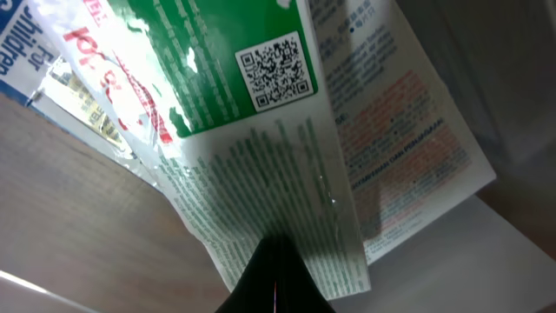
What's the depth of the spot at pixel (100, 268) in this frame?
about 15.7 cm

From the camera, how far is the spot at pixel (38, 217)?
about 13.8 cm

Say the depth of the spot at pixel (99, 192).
about 13.5 cm

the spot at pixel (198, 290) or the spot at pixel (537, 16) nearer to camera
the spot at pixel (537, 16)

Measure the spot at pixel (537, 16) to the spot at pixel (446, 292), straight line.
about 17.3 cm

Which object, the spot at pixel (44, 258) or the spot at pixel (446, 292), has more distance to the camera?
the spot at pixel (446, 292)

